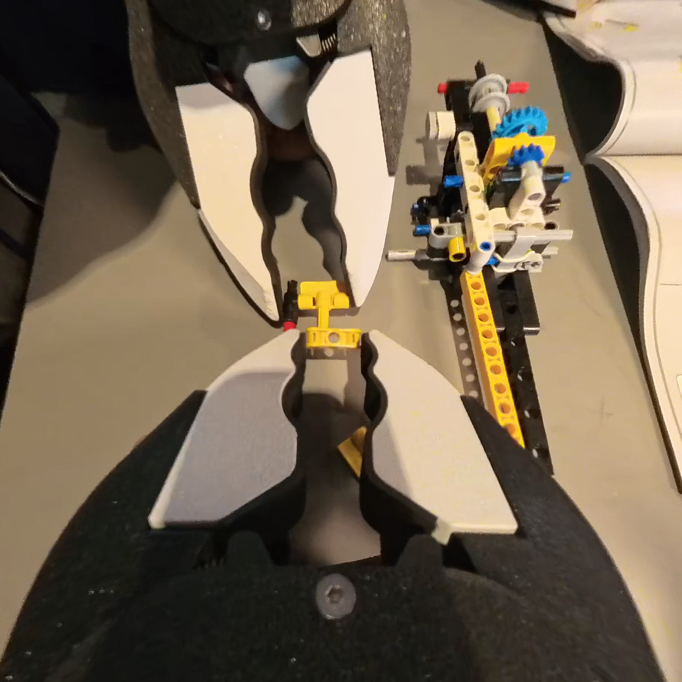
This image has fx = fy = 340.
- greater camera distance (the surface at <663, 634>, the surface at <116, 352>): the surface at <116, 352>
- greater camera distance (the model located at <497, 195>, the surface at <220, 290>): the surface at <220, 290>
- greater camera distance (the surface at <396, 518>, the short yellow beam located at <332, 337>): the short yellow beam located at <332, 337>
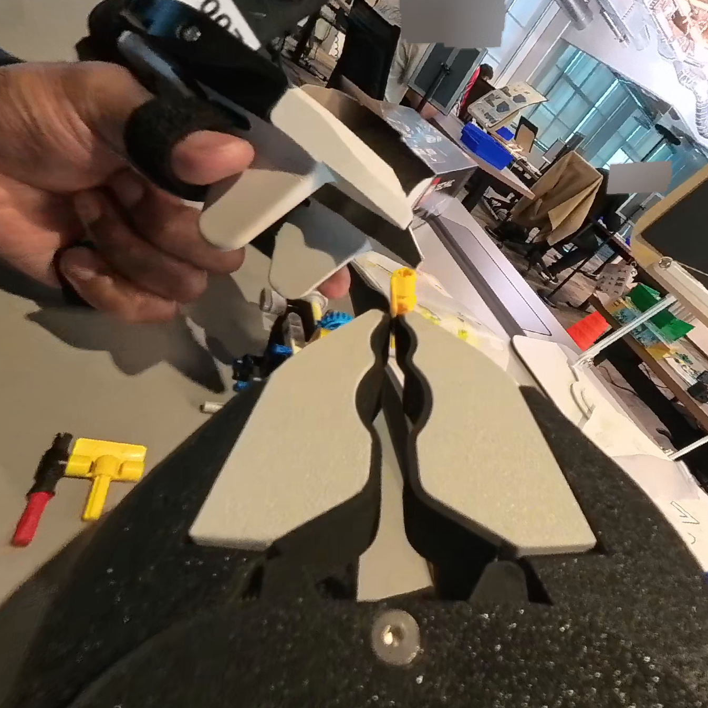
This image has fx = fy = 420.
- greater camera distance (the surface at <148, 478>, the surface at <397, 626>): the surface at <148, 478>
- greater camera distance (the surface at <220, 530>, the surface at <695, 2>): the surface at <695, 2>
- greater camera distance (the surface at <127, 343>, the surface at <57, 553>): the surface at <127, 343>
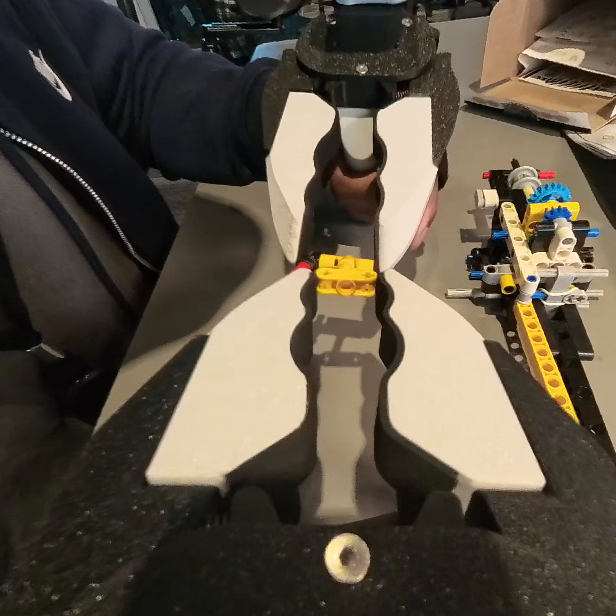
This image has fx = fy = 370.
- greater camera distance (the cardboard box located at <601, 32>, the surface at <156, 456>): the cardboard box located at <601, 32>
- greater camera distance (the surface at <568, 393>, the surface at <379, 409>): the surface at <568, 393>
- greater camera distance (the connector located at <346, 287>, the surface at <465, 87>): the surface at <465, 87>
